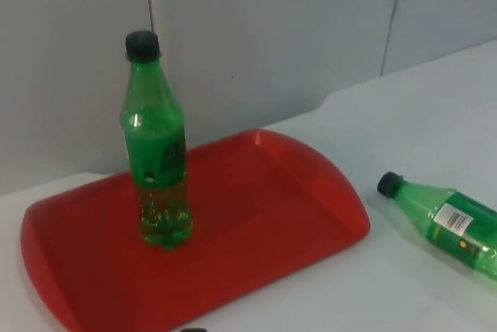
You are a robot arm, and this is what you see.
Question: Estimate depth: the black cap at [141, 43].
Answer: approximately 45.7 centimeters

Question: What width must the gripper clear to close on the black cap at [141, 43]?
Answer: approximately 2.8 centimeters

Question: How wide must the gripper open to fit around the bottle at [153, 122]?
Answer: approximately 5.7 centimeters

Question: Is the red tray at [276, 209] or the bottle at [153, 122] the nearer one?
Answer: the bottle

